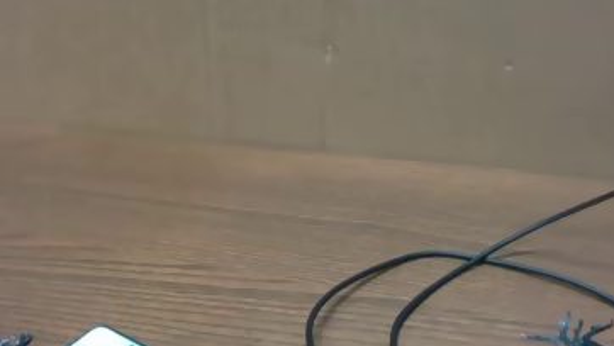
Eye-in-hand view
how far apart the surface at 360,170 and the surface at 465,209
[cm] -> 13.1 centimetres
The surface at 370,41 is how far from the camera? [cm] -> 60.4 centimetres
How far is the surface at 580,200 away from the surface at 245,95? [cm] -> 38.8 centimetres
